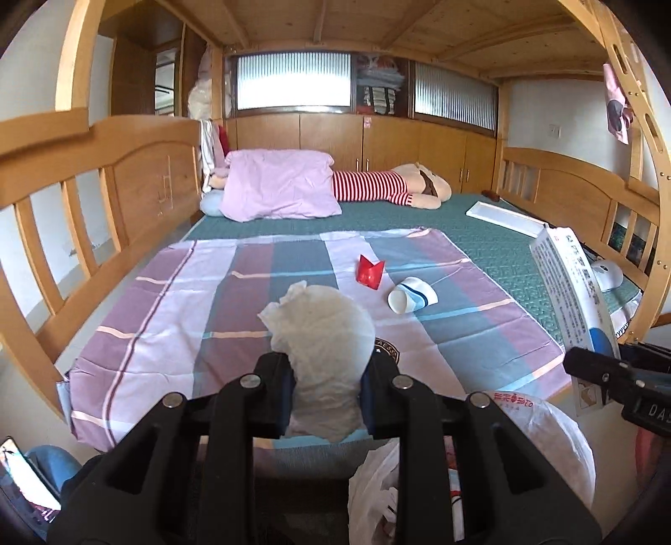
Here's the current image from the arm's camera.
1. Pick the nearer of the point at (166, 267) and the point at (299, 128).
It looks like the point at (166, 267) is nearer.
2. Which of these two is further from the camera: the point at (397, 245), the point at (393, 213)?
The point at (393, 213), I'd say.
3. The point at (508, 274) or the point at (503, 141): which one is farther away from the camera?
I think the point at (503, 141).
